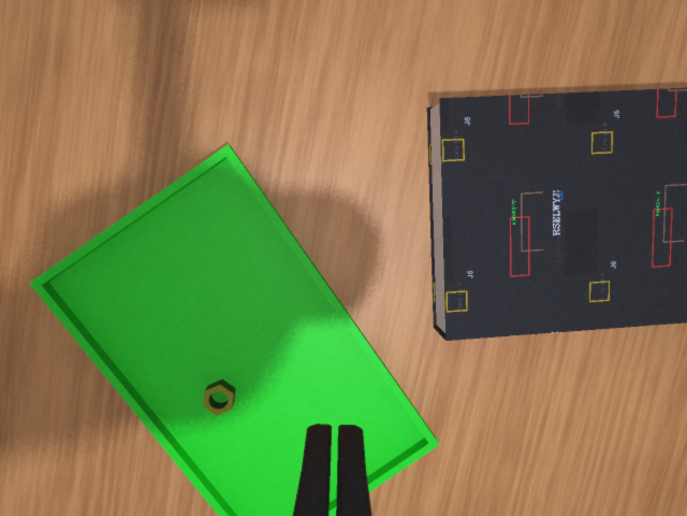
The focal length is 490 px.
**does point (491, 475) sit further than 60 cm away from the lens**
nope

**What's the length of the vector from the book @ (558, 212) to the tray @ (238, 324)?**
22.2 cm

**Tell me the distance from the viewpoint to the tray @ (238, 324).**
33.4 cm

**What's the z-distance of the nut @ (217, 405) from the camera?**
33.4 cm

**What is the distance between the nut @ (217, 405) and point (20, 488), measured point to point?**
15.1 cm

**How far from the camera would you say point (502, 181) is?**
30.4 cm

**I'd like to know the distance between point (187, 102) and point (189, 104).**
0.2 cm

